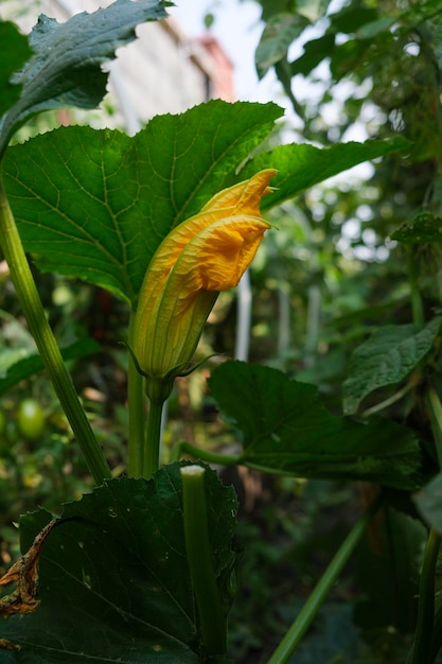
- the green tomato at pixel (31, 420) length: 4 cm
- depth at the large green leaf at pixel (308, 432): 60 cm
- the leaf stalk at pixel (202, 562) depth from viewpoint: 44 cm
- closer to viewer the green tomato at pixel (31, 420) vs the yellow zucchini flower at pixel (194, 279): The yellow zucchini flower
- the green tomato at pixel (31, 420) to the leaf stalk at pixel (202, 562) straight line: 54 cm
